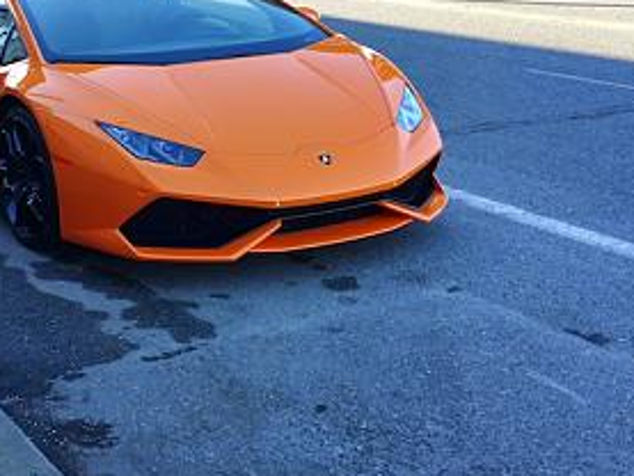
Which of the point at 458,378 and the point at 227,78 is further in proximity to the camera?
the point at 227,78

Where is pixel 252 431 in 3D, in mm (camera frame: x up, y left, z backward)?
(-615, 206, -4019)

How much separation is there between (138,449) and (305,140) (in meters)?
1.93

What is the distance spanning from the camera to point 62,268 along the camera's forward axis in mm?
5614

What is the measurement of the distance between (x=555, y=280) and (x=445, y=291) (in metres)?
0.50

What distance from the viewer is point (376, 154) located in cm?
553

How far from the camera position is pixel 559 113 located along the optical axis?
8.98 m

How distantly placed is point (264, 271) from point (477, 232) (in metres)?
1.17

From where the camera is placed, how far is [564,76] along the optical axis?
10456 millimetres

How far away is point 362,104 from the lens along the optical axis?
18.9 ft

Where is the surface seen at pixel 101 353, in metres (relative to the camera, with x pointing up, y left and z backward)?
(-0.43, 0.80, -4.65)

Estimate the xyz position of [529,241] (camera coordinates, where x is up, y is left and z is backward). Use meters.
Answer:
(-0.01, -0.98, -5.99)

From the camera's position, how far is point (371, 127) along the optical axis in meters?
5.64

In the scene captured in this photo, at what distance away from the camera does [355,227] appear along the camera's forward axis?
5492 millimetres

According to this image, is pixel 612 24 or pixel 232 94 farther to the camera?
pixel 612 24

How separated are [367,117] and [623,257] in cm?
129

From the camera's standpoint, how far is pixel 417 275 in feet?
18.0

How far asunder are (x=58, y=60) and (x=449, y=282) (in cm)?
211

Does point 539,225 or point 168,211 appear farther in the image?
point 539,225

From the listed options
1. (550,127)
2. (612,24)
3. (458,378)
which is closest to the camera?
(458,378)

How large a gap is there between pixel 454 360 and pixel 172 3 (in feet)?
9.53

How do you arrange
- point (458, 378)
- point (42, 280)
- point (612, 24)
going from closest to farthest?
point (458, 378) → point (42, 280) → point (612, 24)

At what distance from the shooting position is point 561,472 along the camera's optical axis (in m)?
3.80
